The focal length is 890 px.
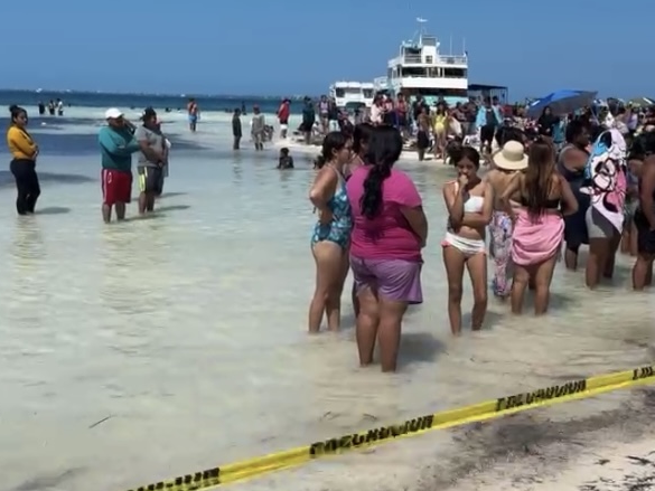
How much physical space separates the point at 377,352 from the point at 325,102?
3595 cm

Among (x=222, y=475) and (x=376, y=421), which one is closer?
(x=222, y=475)

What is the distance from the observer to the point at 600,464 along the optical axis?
405 centimetres

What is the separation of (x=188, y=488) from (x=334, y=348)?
3.46 meters

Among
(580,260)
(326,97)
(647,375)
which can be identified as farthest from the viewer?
(326,97)

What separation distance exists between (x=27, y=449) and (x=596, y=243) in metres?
5.25

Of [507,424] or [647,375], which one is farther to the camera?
[507,424]

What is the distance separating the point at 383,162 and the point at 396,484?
70.6 inches

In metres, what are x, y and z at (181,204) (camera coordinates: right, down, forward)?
(-2.34, -0.67, 14.85)

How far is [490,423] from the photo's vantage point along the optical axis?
4718 mm

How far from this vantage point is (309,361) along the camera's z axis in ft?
19.7

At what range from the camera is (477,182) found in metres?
6.17

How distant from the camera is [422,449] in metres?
4.39

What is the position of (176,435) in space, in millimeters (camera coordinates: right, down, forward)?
(-790, 1007, 4778)

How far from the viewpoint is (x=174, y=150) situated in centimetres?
2981

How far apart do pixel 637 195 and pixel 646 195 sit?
1892 mm

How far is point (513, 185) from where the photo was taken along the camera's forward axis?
6785mm

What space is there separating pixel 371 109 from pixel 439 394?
29.4 metres

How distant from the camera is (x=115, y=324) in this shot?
713 cm

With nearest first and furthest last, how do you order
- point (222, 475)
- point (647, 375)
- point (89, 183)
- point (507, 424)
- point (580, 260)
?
1. point (222, 475)
2. point (647, 375)
3. point (507, 424)
4. point (580, 260)
5. point (89, 183)

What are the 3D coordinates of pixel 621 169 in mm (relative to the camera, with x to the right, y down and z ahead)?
(2594, -676, 7603)

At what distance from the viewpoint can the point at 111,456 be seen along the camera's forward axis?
178 inches

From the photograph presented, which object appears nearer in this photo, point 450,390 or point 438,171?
point 450,390
